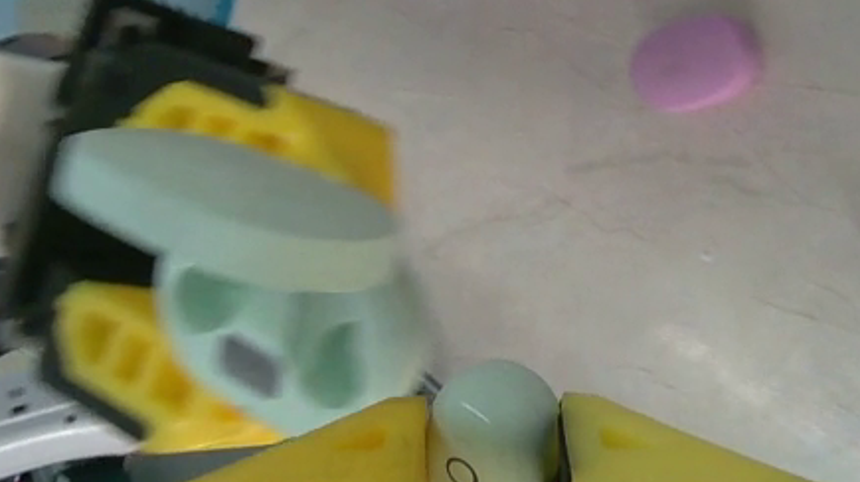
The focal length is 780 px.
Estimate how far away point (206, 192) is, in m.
0.12
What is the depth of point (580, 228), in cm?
42.9
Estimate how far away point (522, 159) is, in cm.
46.0
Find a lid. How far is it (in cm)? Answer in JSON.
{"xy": [261, 222], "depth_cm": 11.2}
